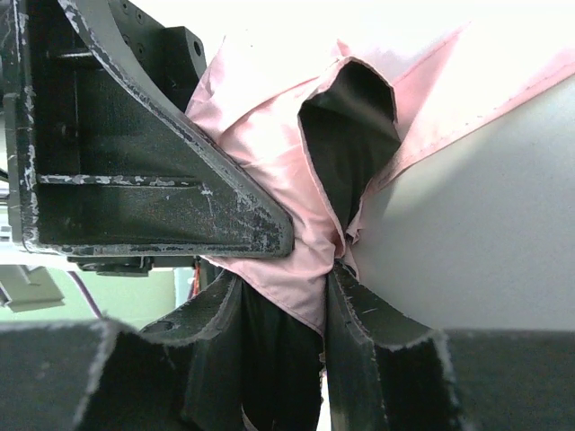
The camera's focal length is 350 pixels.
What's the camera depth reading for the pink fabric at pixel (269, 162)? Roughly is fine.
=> approx. 115 mm
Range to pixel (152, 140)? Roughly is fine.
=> approx. 111 mm
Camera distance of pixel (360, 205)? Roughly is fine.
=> approx. 133 mm
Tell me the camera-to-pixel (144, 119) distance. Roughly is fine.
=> approx. 110 mm
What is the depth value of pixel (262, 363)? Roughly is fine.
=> approx. 114 mm
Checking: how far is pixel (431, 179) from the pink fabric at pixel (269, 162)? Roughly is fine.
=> approx. 51 mm
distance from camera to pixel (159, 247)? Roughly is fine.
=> approx. 113 mm
